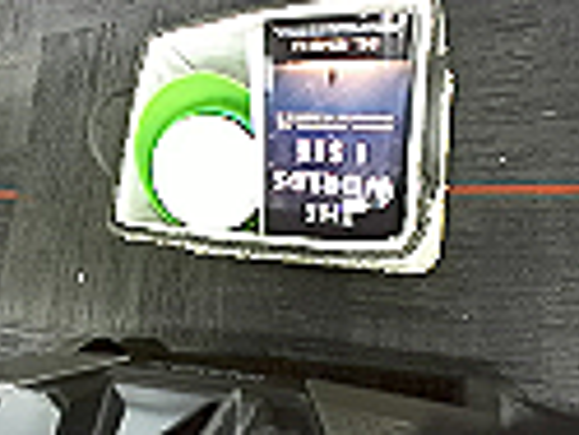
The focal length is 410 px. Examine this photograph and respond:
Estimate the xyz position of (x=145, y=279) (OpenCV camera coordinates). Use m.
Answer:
(-0.248, 0.109, 0.710)

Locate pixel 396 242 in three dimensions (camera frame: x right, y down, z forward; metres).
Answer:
(0.101, 0.024, 0.377)

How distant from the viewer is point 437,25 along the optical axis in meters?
0.406

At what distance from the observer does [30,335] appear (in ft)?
2.615

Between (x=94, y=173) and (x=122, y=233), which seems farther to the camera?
(x=94, y=173)

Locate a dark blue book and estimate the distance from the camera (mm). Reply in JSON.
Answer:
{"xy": [331, 127], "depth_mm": 435}

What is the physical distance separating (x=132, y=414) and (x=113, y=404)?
23mm

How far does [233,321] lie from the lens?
63.1 centimetres

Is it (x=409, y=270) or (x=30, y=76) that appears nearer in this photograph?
(x=409, y=270)

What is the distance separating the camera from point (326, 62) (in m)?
0.420

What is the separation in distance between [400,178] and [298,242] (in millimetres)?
129

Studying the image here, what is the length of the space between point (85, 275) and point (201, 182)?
38.5 centimetres

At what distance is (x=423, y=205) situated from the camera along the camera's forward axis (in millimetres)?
377

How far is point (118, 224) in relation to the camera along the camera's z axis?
52.8 cm

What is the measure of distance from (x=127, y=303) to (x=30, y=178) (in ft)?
1.259

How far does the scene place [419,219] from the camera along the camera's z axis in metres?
0.375

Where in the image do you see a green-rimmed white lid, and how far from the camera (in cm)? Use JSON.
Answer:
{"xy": [206, 155], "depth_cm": 51.9}

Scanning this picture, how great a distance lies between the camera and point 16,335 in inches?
31.91
